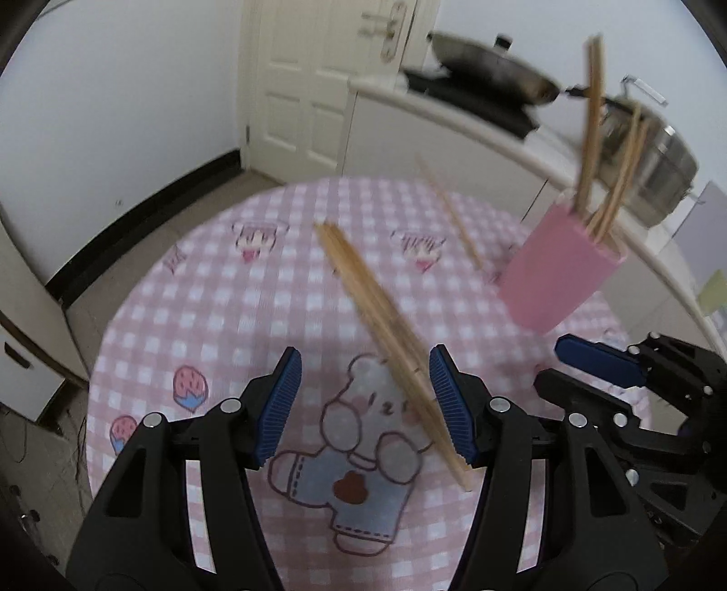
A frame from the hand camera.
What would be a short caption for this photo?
Gripper over chopsticks on a kitchen table
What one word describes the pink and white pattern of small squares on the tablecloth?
Checked
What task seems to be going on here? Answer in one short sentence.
The gripper seems to be picking up chopsticks from the table, perhaps to put them in the pink cup.
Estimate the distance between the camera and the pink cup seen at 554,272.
18.3 cm
